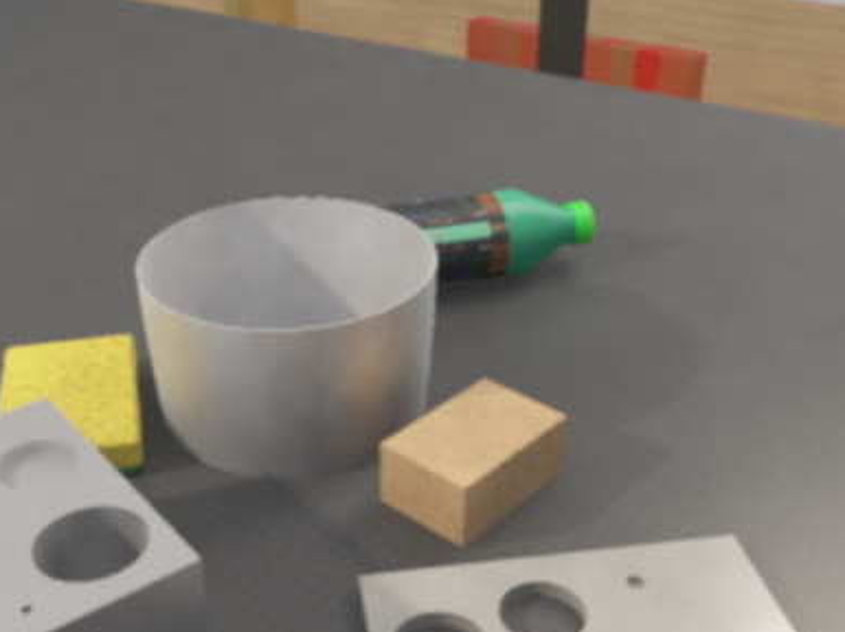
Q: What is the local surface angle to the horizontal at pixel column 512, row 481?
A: ~90°.
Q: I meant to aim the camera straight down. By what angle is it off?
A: ~61°.
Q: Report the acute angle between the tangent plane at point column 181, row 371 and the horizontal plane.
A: ~87°.
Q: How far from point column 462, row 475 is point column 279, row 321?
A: ~0.23m.
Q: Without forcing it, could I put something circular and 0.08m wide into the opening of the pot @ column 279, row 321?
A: Yes.
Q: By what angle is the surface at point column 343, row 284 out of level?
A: ~86°.
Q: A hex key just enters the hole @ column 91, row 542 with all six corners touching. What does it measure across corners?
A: ~0.05m.
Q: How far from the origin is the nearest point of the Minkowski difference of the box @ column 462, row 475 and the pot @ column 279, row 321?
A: ~0.02m.
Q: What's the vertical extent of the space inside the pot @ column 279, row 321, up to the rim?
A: ~0.09m.
